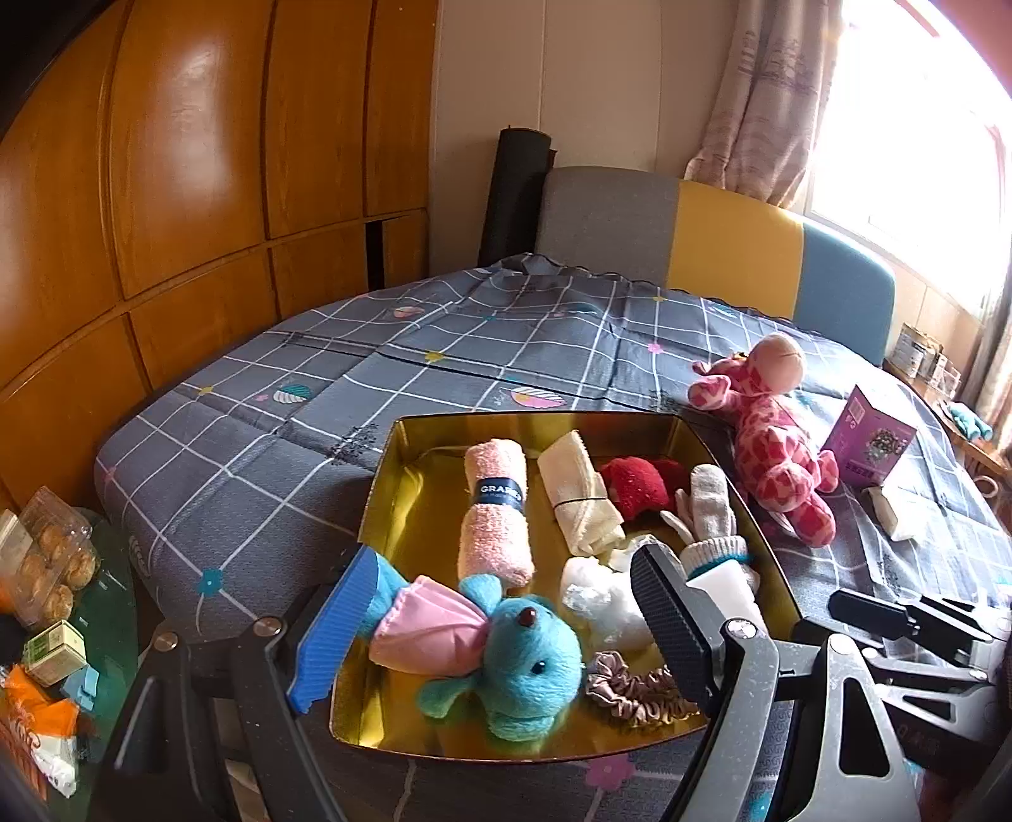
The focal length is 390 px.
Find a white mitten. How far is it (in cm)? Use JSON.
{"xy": [711, 506], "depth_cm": 25.8}
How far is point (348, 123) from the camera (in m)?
0.737
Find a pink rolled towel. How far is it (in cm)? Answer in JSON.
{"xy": [494, 512], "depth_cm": 26.3}
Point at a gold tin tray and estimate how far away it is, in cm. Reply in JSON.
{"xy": [405, 480], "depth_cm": 34.6}
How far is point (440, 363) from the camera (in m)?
0.535
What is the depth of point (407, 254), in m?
1.222
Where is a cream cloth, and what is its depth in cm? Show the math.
Location: (579, 493)
Edges: (554, 513), (605, 487)
Span in the image = sqrt((605 - 554)^2 + (513 - 487)^2) = 57 px
Actual span: about 4.6 cm
Distance from the camera = focal length * actual span / span in the image = 390 * 4.6 / 57 = 31.5 cm
